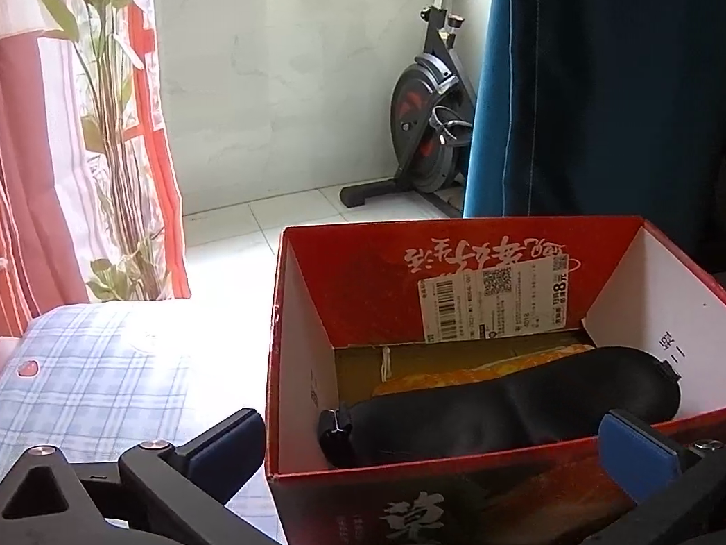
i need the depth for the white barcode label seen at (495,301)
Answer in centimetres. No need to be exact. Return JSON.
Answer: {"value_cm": 44}
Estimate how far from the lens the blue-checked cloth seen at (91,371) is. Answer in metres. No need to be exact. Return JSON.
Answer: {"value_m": 0.41}
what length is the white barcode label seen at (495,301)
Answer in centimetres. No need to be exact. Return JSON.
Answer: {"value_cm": 13}
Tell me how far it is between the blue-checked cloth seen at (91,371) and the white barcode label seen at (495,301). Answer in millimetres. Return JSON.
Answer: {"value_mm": 381}
